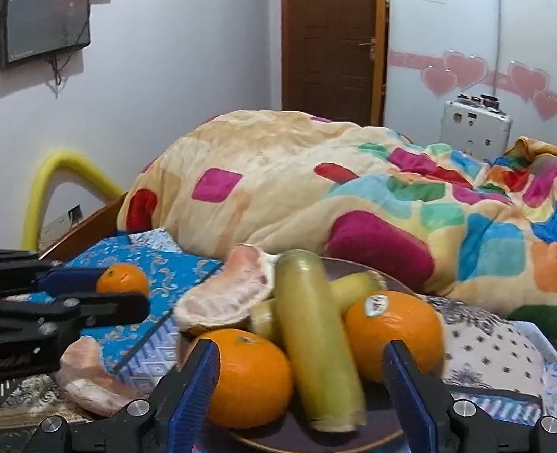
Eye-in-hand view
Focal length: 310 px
the point at x=187, y=76/the point at x=494, y=350 closer to camera = point at x=494, y=350
the point at x=536, y=212/the point at x=182, y=63 closer to camera = point at x=536, y=212
the point at x=507, y=42/the point at x=191, y=369 closer to camera = point at x=191, y=369
est. distance the point at x=187, y=76 to the point at x=182, y=63 (metres) = 0.1
depth at the point at x=153, y=122 (metres) = 1.5
